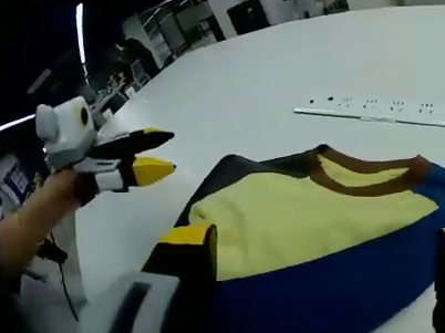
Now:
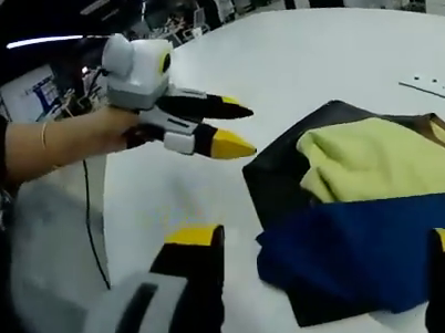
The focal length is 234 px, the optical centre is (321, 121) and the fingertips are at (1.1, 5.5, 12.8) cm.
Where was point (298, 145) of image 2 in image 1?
[190, 219]
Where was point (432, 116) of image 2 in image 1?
[321, 149]
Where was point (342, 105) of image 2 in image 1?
[232, 160]
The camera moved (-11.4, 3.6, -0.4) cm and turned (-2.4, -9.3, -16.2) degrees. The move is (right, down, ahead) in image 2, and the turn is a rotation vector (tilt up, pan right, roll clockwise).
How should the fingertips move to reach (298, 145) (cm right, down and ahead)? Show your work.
Same point in image 1: (190, 219)
Lens distortion: too large to triangulate
Depth by eye: about 25.9 cm
Right of the camera = (x - centre x) * depth / focal length = (298 - 321) * 25.9 / 234 = -2.5 cm
Down from the camera = (y - centre y) * depth / focal length = (145 - 121) * 25.9 / 234 = 2.7 cm
From the fingertips = (right, down, depth) - fingertips = (-2.5, 2.7, 25.9) - (1.1, 5.5, 12.8) = (-3.6, -2.8, 13.1) cm
Is that point where the fingertips would close? no
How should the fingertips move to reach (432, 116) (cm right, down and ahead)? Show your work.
Same point in image 1: (321, 149)
Lens distortion: too large to triangulate
Depth by eye: about 30.2 cm
Right of the camera: about 15.6 cm
Down from the camera: about -0.7 cm
From the fingertips = (right, down, depth) - fingertips = (15.6, -0.7, 30.2) - (1.1, 5.5, 12.8) = (14.5, -6.2, 17.4) cm
Is that point where the fingertips would close? no
